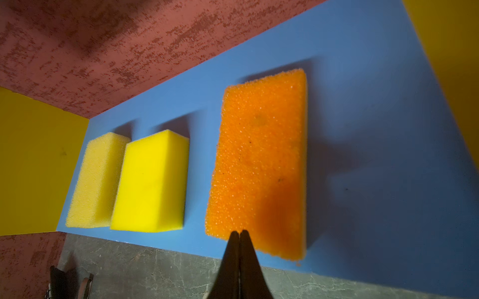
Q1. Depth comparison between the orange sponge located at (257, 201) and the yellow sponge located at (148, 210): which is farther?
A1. The yellow sponge, I'd say.

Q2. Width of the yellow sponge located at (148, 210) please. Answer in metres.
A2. Looks like 0.071 metres.

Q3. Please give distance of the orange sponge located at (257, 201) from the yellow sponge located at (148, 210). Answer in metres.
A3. Around 0.096 metres.

